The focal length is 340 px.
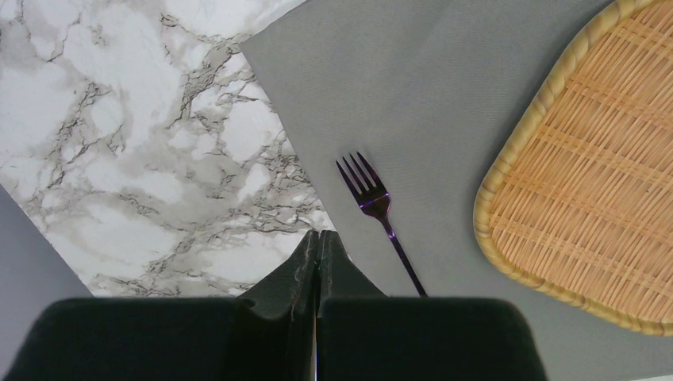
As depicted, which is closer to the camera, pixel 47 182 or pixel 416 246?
pixel 416 246

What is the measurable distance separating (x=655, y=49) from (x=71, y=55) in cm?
39.6

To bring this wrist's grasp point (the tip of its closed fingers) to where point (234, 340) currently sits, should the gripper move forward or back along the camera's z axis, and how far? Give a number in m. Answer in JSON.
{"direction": "back", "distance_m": 0.116}

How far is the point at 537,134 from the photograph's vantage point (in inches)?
8.19

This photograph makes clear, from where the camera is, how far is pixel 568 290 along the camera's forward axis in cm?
24.4

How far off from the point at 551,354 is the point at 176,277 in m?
0.352

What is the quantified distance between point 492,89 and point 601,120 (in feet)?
0.220

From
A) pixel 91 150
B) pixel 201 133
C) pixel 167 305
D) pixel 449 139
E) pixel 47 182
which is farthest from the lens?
pixel 47 182

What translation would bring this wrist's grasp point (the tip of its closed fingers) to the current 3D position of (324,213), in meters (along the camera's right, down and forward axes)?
(-0.006, -0.003, 0.135)

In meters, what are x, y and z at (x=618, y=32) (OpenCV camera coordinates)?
(0.150, -0.087, 0.183)

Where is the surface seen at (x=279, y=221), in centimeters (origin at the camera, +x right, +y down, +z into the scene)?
(-5.1, 2.4, 29.5)

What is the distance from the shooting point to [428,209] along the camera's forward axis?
0.864 feet

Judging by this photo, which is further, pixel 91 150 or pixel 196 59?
pixel 91 150

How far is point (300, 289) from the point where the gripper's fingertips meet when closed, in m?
0.066

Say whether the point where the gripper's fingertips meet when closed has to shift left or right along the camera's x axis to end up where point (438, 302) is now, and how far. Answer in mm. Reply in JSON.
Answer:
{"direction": "right", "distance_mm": 17}

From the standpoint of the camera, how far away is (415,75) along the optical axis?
0.735ft

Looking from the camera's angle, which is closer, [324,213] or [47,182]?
[324,213]

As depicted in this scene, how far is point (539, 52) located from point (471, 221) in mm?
120

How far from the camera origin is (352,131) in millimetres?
247

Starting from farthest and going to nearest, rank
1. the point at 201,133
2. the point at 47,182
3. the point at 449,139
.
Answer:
the point at 47,182 > the point at 201,133 > the point at 449,139

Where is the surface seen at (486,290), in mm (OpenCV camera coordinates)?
(120, 79, 281)

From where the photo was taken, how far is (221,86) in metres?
0.258

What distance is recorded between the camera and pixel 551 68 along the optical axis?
205 mm

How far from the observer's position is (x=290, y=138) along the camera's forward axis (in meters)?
0.259

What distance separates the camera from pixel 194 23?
0.243 m

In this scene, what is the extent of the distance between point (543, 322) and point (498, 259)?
9.4 cm

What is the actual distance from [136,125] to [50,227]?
16.5 cm
